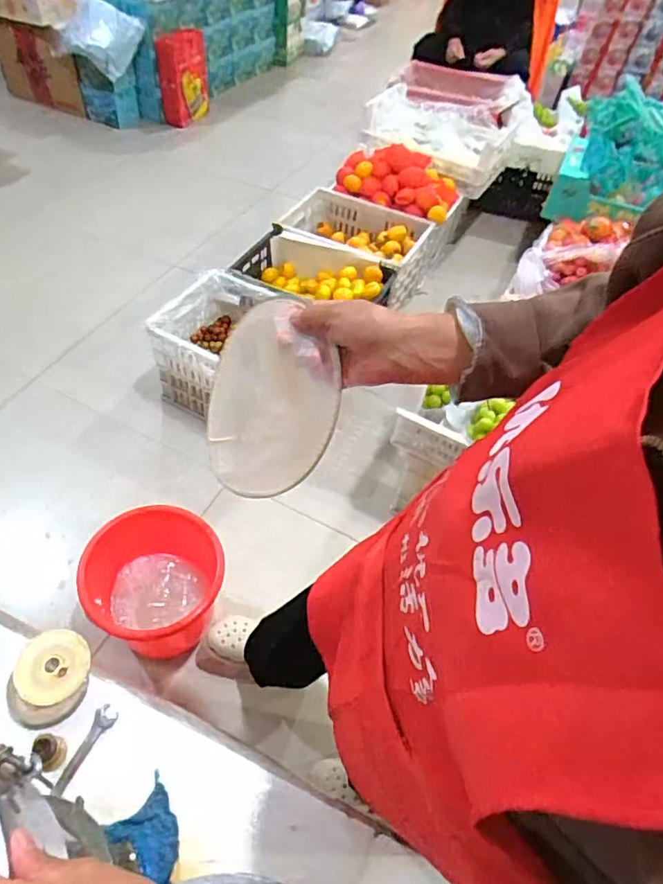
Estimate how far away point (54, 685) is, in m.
0.73
